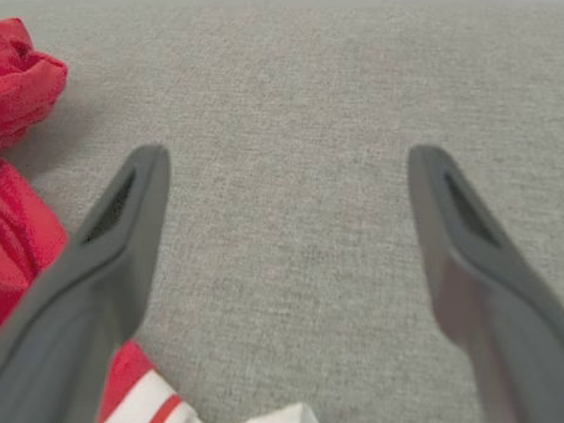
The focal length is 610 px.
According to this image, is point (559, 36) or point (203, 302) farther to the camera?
point (559, 36)

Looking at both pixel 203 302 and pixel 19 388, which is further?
pixel 203 302

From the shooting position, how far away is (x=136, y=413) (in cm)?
18.7

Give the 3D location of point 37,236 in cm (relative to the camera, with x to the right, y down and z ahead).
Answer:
(-9.4, 0.9, 23.5)

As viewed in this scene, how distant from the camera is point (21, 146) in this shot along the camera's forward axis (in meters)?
0.300

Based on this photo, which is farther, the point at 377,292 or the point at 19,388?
the point at 377,292

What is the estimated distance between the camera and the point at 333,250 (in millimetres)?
235

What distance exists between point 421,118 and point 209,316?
13.7cm

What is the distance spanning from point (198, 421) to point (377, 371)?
5.8 centimetres

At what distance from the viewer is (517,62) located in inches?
12.32

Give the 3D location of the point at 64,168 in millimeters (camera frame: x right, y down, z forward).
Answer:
(-103, -21, 284)

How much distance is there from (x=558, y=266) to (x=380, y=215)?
67 millimetres

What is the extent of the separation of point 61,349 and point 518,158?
228 mm

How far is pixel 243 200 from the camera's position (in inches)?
10.10

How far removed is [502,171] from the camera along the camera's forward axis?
25.4 cm

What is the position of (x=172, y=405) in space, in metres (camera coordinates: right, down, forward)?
(-0.033, 0.058, 0.191)

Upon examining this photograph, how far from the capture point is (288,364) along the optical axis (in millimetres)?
206

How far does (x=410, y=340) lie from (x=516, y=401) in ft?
0.465

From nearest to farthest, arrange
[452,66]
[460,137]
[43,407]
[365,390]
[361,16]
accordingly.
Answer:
1. [43,407]
2. [365,390]
3. [460,137]
4. [452,66]
5. [361,16]

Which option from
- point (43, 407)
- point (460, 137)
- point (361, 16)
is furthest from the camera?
point (361, 16)

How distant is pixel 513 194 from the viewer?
9.63 inches

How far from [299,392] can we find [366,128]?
13.1 cm

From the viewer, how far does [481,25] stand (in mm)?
351
